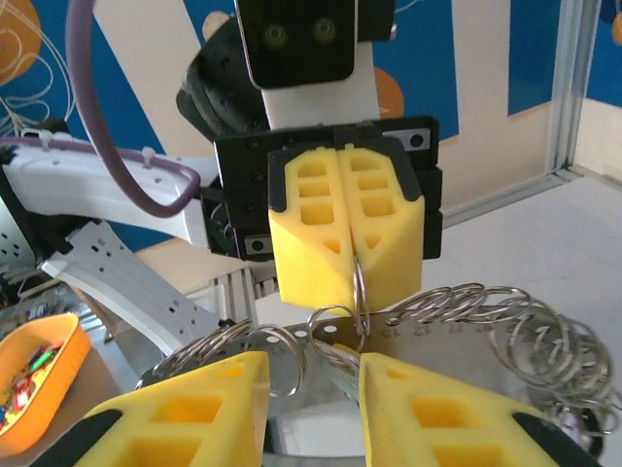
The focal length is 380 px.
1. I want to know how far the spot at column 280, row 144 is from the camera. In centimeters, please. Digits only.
16.3
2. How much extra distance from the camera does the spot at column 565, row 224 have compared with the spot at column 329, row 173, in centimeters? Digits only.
53.7
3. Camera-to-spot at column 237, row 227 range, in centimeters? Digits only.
18.1
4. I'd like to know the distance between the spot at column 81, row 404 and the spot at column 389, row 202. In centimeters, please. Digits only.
71.5
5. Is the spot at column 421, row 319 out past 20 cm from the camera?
No
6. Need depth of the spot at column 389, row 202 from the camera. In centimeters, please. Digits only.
12.3
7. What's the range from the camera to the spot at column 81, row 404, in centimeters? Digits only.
63.2
